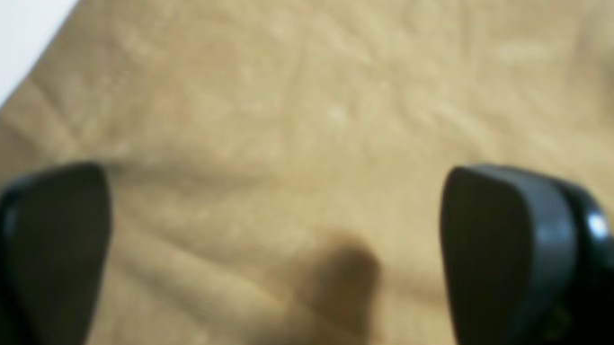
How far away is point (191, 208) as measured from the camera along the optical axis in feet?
0.417

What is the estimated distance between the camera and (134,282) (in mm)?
119

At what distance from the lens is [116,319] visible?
0.377ft

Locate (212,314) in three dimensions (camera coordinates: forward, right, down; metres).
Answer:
(0.121, -0.024, 0.036)

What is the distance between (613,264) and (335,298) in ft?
0.253

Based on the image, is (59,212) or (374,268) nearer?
(59,212)

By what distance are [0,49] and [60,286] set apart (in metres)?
0.069

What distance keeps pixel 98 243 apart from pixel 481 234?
70 mm

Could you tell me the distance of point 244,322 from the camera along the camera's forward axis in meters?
0.123

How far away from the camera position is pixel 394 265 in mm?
142

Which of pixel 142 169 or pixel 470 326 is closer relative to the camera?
pixel 470 326

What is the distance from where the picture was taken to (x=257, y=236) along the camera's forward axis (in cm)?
13.1

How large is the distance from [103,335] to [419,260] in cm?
8.9

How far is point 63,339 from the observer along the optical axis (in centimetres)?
7.8

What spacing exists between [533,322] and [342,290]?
0.220 feet

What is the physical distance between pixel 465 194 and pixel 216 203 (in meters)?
0.065

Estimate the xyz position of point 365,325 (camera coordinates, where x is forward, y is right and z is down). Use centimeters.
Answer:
(13.6, 1.7, 4.4)

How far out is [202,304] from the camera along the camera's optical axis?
121 mm

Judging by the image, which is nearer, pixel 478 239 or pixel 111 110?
pixel 478 239

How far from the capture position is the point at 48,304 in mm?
75

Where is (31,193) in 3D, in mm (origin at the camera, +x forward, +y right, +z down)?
(72, -42, 3)
